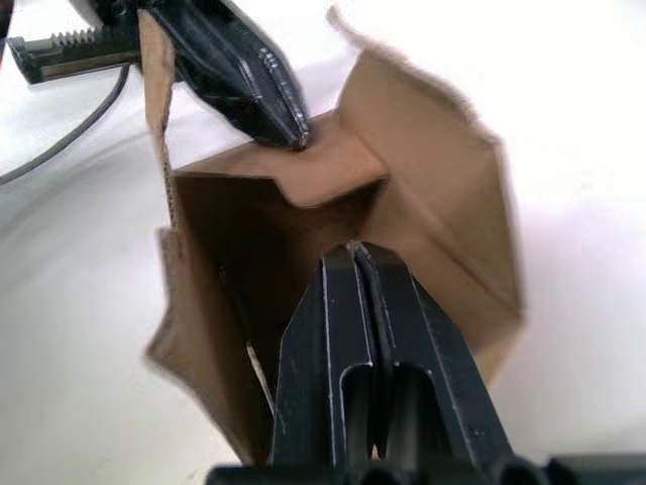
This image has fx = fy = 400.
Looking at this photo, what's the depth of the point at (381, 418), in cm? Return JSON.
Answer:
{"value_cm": 6.2}
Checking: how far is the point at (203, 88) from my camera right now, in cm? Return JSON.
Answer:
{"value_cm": 13.3}
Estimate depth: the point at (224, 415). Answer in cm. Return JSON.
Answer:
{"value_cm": 6.7}
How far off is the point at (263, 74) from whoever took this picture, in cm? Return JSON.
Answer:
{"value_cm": 12.4}
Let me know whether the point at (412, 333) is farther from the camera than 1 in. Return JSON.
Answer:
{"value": true}
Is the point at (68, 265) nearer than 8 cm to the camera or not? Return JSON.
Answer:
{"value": false}
